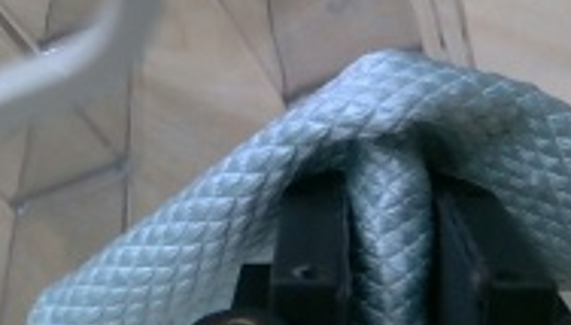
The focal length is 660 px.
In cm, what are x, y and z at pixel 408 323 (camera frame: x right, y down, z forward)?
(1.5, 2.0, 8.1)

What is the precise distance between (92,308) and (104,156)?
0.141 metres

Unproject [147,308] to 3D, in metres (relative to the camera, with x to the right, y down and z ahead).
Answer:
(-0.019, 0.020, 0.093)

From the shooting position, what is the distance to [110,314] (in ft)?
0.301

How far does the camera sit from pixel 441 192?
89 mm

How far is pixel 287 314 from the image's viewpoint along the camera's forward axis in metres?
0.070

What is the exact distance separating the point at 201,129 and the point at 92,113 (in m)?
0.050

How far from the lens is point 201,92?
0.229 m

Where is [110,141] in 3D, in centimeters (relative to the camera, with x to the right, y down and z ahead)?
(-6.0, -0.7, 23.0)

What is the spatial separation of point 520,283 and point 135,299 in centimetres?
5.2

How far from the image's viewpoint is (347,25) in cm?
22.4

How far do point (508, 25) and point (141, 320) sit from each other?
0.496 ft

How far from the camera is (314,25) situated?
230 mm

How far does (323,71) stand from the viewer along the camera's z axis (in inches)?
8.43

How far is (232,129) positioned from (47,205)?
0.220 ft

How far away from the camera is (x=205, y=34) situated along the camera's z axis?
248 mm

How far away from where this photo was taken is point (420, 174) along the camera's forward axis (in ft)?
0.288
